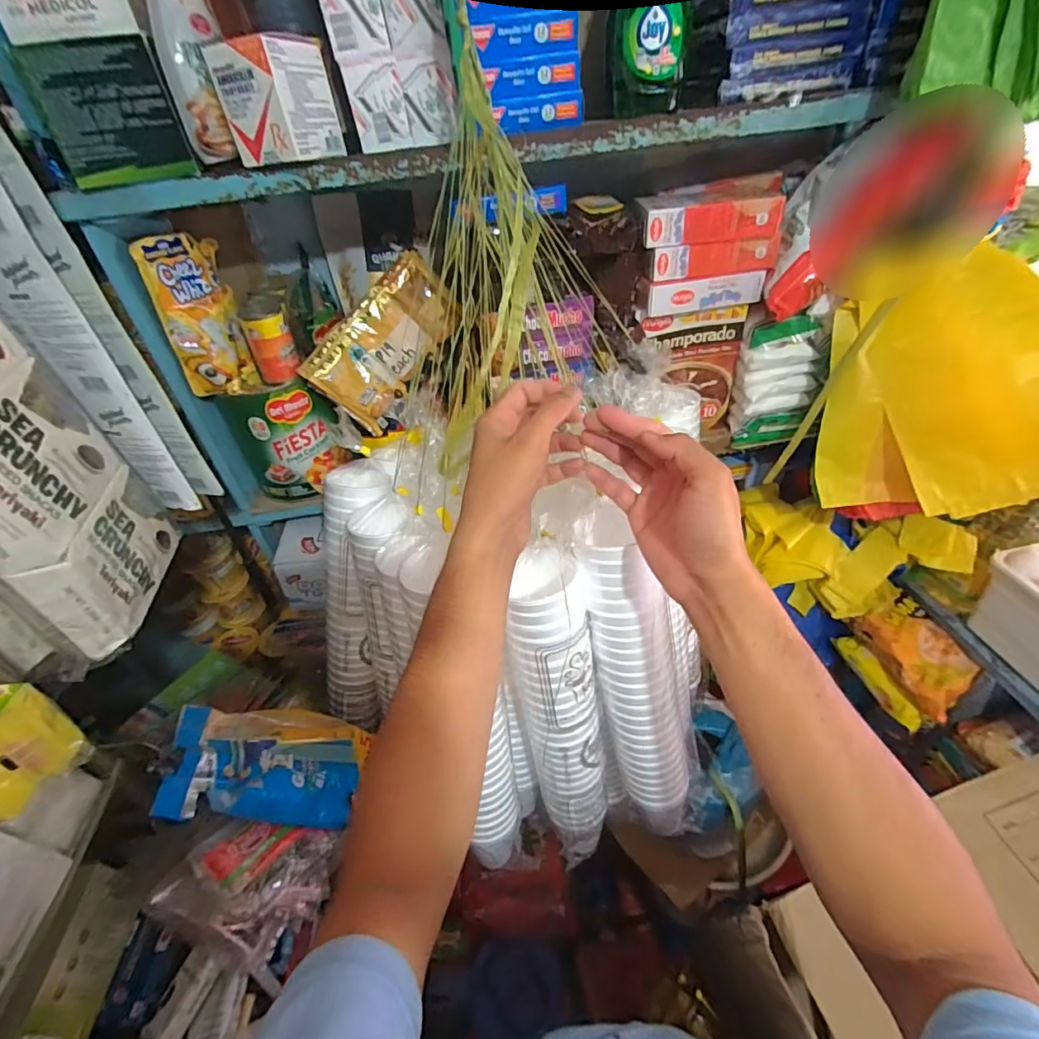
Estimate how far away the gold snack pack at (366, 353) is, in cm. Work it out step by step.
Edges: (437, 277), (332, 401)
Physical size: about 21.3 cm
Size in the image = sqrt((437 - 332)^2 + (401 - 277)^2) = 162 px
Focal length: about 490 px
Distance from the camera = focal length * physical size / size in the image = 490 * 21.3 / 162 = 64.4 cm
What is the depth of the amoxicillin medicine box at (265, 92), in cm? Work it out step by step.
Edges: (256, 32), (292, 162)
Physical size: about 13.0 cm
Size in the image = sqrt((292 - 256)^2 + (162 - 32)^2) = 135 px
Distance from the camera = focal length * physical size / size in the image = 490 * 13.0 / 135 = 47.2 cm
